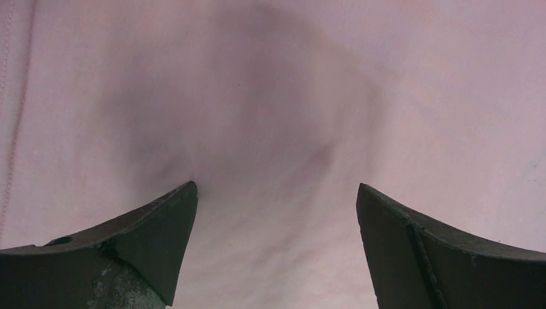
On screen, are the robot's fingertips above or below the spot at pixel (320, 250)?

Above.

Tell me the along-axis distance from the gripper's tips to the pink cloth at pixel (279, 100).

0.040 metres.

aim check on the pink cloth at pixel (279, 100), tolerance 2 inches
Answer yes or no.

Yes.

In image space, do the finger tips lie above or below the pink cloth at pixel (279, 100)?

Below.

